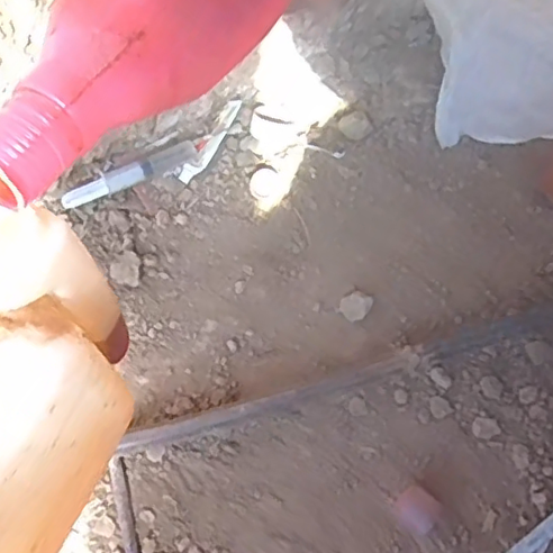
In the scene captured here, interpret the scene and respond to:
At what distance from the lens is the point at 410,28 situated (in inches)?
30.70

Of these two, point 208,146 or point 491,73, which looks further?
point 208,146

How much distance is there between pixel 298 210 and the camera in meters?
0.68

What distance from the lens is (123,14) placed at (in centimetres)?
23.2

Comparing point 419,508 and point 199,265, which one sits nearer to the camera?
point 419,508

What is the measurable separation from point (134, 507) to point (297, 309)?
0.746ft

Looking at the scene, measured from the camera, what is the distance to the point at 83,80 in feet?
0.75

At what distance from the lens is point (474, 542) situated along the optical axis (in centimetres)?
59.8

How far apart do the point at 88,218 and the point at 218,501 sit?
28.4 cm

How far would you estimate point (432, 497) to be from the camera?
588 mm

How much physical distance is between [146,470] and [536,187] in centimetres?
47.3

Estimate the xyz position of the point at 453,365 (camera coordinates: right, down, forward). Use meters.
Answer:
(0.161, 0.081, 0.637)

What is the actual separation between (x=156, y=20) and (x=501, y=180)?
1.807 ft

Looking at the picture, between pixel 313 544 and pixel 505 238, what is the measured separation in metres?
0.35

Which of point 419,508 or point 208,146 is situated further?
point 208,146

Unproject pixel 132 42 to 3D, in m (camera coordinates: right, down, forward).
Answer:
(-0.051, -0.084, 0.234)

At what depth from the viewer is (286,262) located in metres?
0.67

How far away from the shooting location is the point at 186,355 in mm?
624

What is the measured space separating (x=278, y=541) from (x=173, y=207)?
315 millimetres

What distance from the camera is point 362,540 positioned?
0.59m

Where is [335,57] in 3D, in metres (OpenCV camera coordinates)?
(0.066, -0.247, 0.753)
